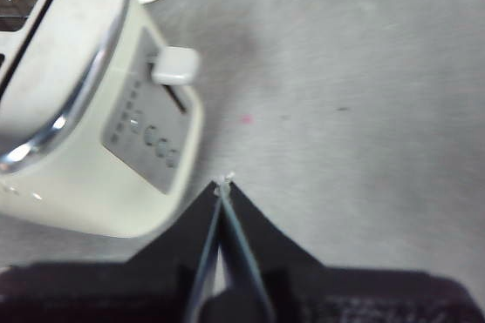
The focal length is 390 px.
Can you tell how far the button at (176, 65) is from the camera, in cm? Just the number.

26.0

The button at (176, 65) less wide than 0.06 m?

Yes.

